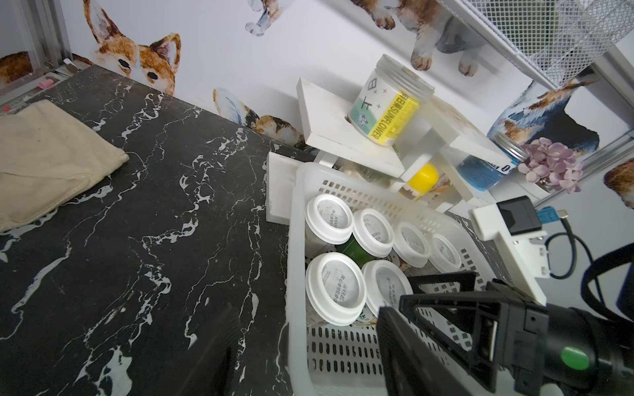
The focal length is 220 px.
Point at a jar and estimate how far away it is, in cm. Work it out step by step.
Pixel: (393, 94)
Edges: (364, 86), (409, 119)
Size in pixels = √((409 − 364)² + (119 − 86)²) = 56 px
True size ≈ 7.4 cm
Distance = focal length × true size / size in pixels = 220 × 7.4 / 56 = 29.1 cm
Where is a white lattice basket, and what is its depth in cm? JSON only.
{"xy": [551, 36], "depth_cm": 30.4}
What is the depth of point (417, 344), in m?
0.070
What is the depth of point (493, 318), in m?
0.181
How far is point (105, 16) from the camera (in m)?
0.372
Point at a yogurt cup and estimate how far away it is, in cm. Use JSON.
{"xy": [335, 283], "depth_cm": 23.9}
